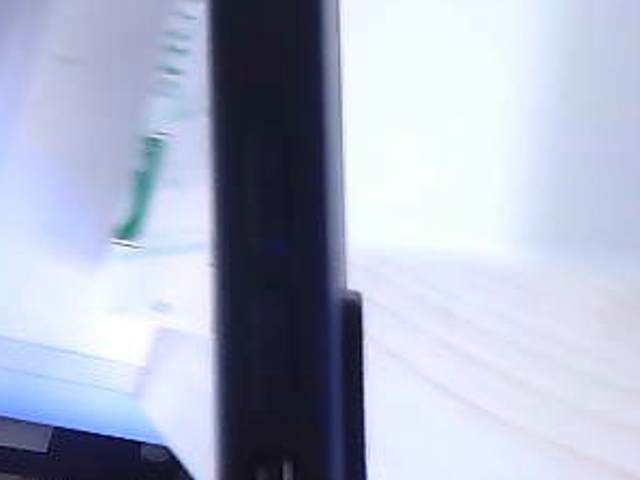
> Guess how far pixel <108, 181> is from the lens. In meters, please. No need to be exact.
That's 0.64 m.
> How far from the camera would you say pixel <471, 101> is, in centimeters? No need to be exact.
Pixel <471, 101> sits about 25 cm away.
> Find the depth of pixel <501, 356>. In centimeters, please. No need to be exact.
It's roughly 31 cm from the lens.
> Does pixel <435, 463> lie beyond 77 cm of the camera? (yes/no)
no
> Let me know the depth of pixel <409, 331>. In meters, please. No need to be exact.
About 0.37 m.
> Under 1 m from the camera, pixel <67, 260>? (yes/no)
yes
